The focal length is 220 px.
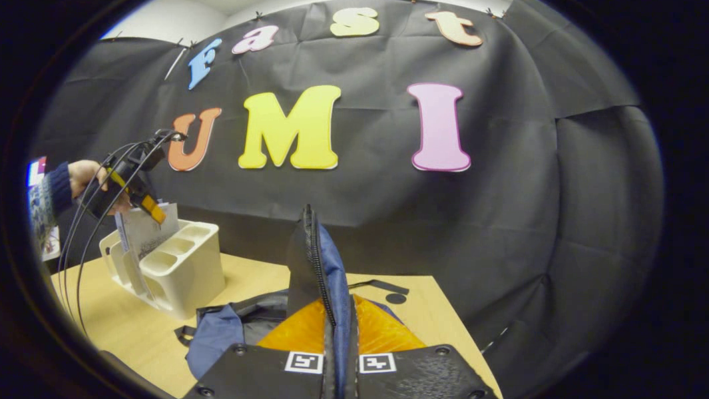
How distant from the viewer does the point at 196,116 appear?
686 millimetres

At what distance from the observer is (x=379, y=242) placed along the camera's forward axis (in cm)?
62.7

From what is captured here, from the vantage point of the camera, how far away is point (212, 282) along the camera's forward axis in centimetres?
40.9

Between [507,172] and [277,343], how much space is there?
27.00 inches

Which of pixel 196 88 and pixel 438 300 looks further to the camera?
pixel 196 88

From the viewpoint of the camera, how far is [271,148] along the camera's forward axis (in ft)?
2.13

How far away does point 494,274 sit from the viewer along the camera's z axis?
1.848 feet

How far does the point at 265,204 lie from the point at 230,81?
2.020ft

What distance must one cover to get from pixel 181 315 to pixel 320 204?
0.51 metres

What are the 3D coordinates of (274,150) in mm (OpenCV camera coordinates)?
(-248, -180, 647)

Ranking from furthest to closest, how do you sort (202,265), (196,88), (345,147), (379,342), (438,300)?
(196,88) → (345,147) → (438,300) → (202,265) → (379,342)

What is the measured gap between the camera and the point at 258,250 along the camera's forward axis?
680mm

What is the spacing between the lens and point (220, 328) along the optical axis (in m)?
0.28

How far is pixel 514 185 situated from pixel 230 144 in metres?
0.94

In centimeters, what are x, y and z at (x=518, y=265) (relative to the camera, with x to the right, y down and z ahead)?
(54.8, 22.4, 53.4)

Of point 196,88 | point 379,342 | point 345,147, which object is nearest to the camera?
point 379,342

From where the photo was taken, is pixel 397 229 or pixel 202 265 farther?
pixel 397 229

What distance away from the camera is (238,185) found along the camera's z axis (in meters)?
0.67

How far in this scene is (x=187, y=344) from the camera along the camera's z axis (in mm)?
223

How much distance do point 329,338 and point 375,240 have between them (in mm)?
553

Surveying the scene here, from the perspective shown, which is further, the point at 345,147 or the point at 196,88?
the point at 196,88

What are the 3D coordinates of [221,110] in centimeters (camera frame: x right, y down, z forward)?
(-50.5, -41.0, 67.3)

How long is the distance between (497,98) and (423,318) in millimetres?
734
